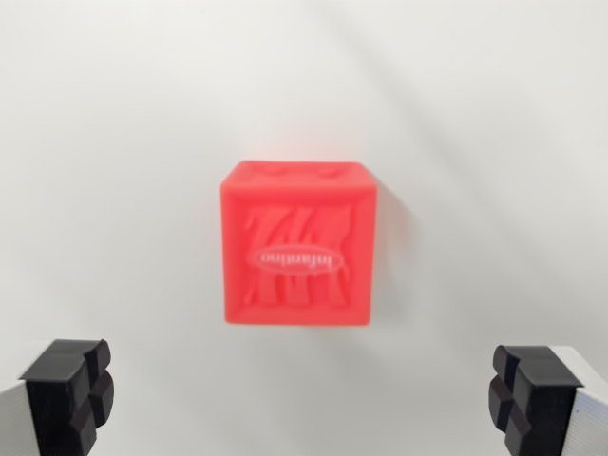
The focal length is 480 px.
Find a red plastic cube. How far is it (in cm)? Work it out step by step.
Location: (298, 218)
Endpoints: (224, 242), (373, 244)
Size in the image = √((373 - 224)² + (244 - 242)²) = 149 px
Real size ≈ 5.2 cm
Distance = focal length · real size / size in the image = 480 · 5.2 / 149 = 16.8 cm
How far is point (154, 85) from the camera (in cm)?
19.8
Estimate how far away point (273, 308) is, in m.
0.175
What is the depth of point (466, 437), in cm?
24.9
